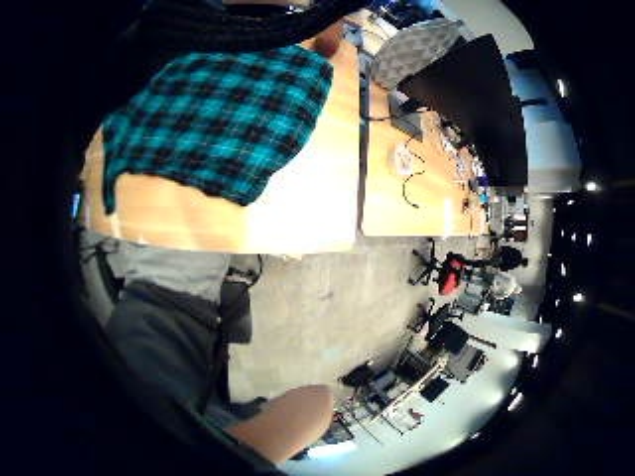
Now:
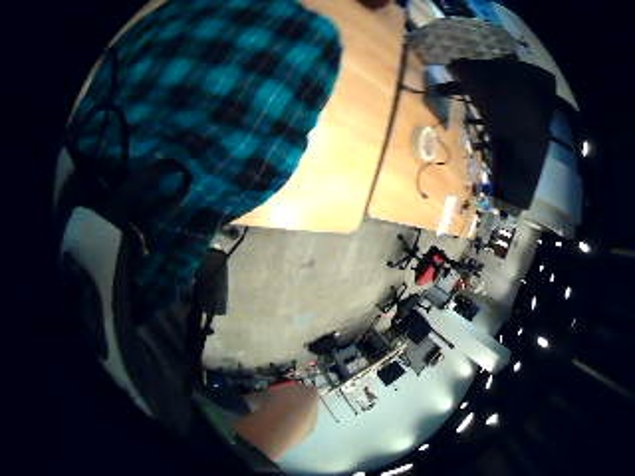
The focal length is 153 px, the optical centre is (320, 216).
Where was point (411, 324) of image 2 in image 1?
[446, 335]
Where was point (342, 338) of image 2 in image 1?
[377, 366]
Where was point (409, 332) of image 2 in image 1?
[446, 343]
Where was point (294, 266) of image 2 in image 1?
[315, 300]
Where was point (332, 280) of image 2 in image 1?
[355, 309]
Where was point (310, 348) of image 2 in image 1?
[345, 381]
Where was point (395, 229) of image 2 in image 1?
[408, 245]
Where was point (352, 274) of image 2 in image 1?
[374, 299]
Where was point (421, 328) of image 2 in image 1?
[457, 336]
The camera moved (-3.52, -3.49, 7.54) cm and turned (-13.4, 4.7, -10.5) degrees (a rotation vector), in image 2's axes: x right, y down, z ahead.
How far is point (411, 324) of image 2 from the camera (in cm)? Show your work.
In image 1: (446, 335)
Lens distortion: too large to triangulate
Depth ≈ 173.6 cm
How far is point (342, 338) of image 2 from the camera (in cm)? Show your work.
In image 1: (377, 366)
Lens distortion: too large to triangulate
Depth ≈ 200.9 cm
